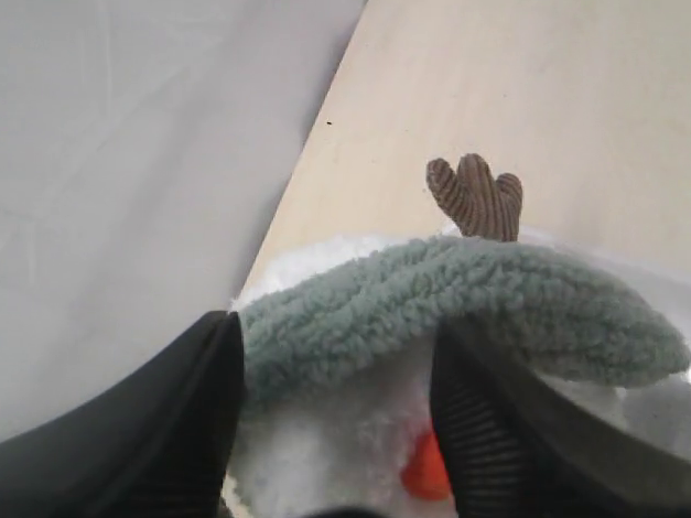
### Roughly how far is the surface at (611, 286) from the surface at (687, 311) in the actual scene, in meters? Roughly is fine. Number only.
0.13

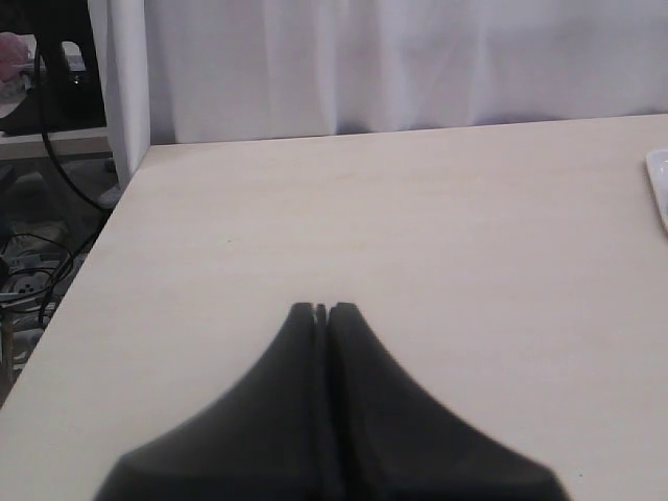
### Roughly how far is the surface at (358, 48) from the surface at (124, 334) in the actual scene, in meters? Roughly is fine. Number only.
0.43

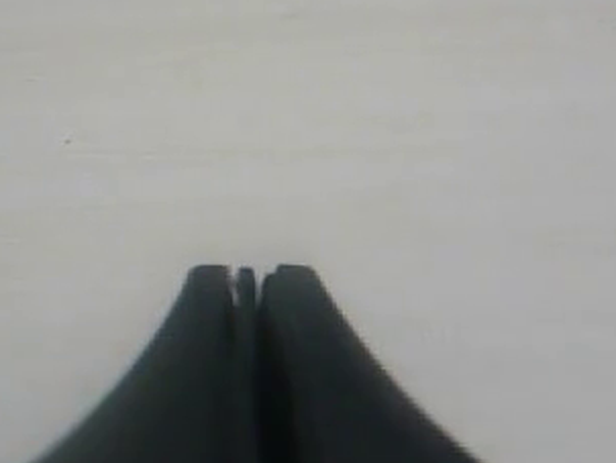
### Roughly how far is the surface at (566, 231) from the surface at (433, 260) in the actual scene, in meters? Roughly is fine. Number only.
0.06

